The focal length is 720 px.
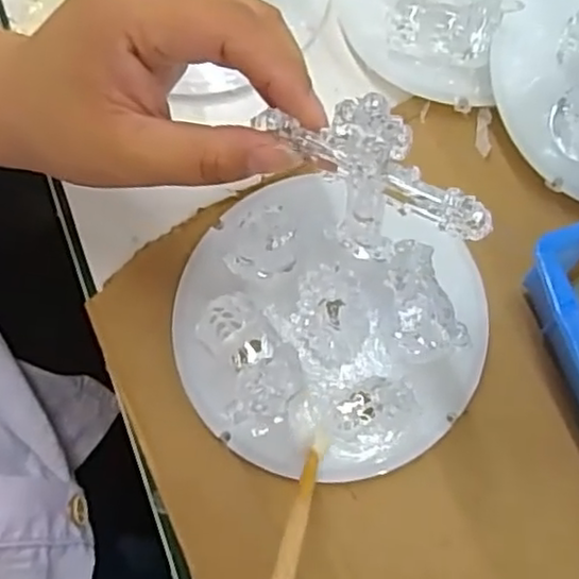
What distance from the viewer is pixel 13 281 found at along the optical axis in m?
0.424

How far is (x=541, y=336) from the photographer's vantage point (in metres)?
0.305

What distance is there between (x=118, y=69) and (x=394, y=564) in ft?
0.688

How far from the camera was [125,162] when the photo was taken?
24.0 centimetres

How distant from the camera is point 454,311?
0.296 m

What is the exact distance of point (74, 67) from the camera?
0.223 metres

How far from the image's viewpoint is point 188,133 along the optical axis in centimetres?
23.8

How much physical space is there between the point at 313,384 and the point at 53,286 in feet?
0.659

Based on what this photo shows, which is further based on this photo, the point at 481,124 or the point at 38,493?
the point at 481,124

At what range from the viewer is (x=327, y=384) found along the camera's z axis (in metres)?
0.295

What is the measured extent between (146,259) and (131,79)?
0.113 m

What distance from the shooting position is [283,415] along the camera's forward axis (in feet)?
0.972

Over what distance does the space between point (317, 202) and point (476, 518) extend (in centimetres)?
14.8

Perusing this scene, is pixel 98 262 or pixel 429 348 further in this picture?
pixel 98 262

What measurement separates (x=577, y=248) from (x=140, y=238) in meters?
0.190

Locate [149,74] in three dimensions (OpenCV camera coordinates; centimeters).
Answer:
(-4.5, -7.0, 23.4)

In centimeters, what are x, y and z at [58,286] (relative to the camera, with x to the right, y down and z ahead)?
(-13.2, -0.3, 42.9)

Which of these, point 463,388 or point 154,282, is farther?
point 154,282

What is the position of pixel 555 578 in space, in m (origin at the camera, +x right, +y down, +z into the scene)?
(0.103, 0.111, 0.279)

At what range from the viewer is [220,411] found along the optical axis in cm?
30.1

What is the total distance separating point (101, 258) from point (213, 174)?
115 mm
